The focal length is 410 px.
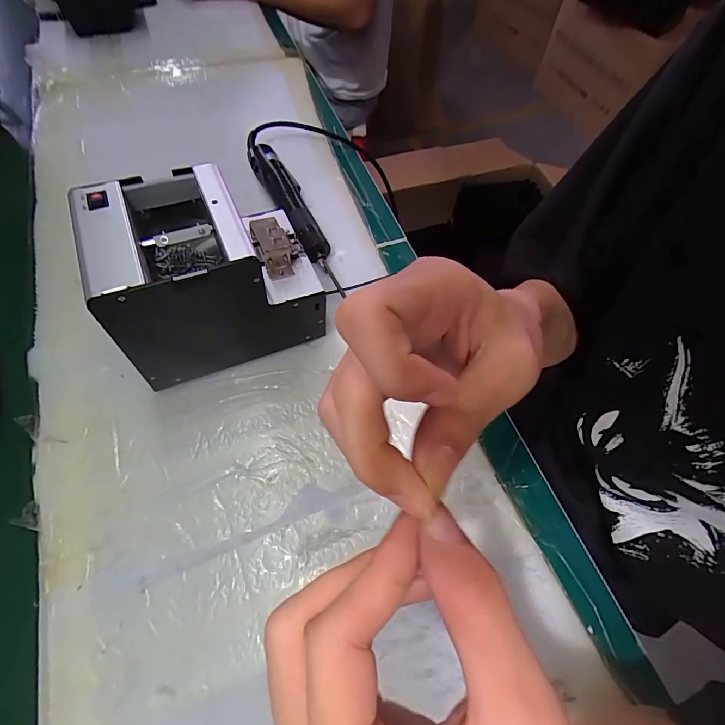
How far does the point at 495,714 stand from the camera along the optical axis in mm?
98

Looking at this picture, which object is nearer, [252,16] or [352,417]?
[352,417]

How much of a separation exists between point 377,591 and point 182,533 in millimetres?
290

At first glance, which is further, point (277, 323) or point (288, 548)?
point (277, 323)

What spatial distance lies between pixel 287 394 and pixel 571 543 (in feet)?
0.98

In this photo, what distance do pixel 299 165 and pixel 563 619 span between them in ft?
1.94

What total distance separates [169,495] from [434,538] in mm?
310

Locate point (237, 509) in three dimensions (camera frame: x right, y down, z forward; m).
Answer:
(-0.110, 0.128, 0.354)

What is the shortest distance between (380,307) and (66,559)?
36.7cm

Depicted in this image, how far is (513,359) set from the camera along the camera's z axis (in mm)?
143

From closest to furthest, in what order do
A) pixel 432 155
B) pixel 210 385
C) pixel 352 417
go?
pixel 352 417
pixel 210 385
pixel 432 155

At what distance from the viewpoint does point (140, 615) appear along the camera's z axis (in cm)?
31.2

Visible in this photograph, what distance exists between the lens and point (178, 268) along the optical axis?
1.289 ft

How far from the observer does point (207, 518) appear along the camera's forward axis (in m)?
0.35

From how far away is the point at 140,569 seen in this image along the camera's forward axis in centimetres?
32.9

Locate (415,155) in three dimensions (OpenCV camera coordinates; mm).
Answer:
(152, -598, 1173)

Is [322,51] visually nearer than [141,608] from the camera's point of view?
No

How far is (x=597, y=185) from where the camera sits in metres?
0.26

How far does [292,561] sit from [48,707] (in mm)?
184

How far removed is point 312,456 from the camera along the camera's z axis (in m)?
0.38

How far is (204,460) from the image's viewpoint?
0.37 meters

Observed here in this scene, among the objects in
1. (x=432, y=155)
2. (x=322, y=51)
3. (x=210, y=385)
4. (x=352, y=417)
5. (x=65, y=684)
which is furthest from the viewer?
(x=432, y=155)

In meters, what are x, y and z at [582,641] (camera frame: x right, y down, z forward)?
(0.171, 0.217, 0.315)
